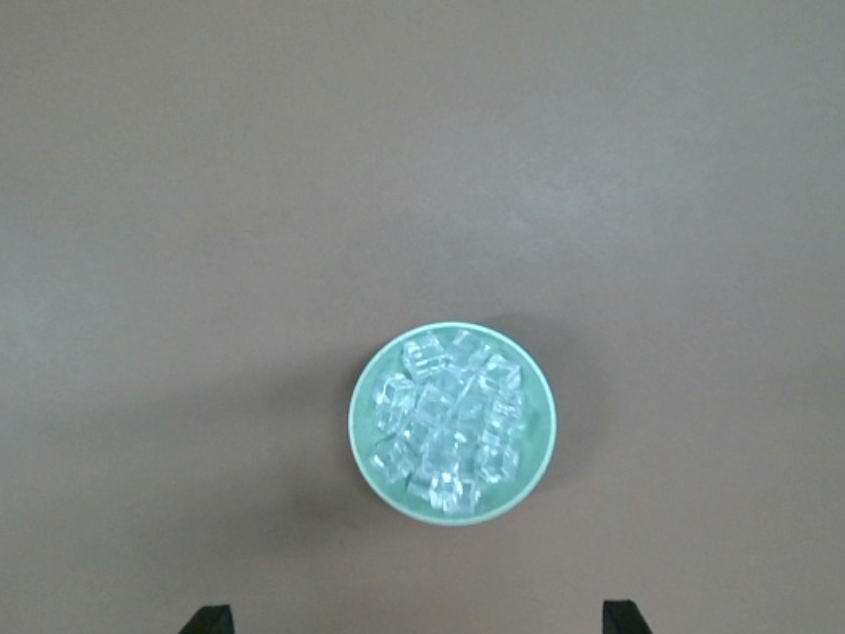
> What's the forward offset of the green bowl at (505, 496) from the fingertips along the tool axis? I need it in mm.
Estimated 243mm.
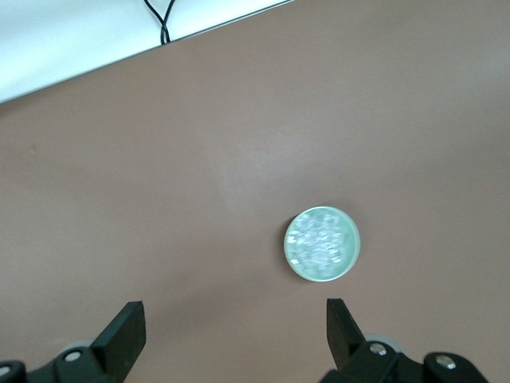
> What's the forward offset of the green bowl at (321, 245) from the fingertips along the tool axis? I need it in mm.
Estimated 393mm.
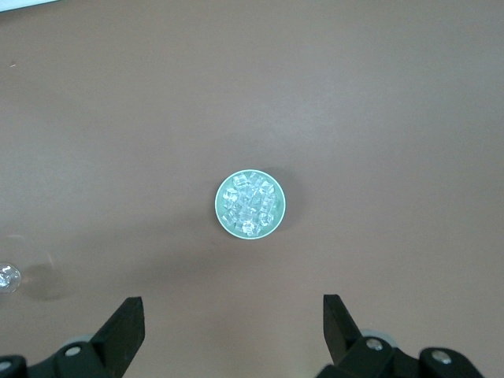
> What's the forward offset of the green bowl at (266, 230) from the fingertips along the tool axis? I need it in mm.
Estimated 418mm.
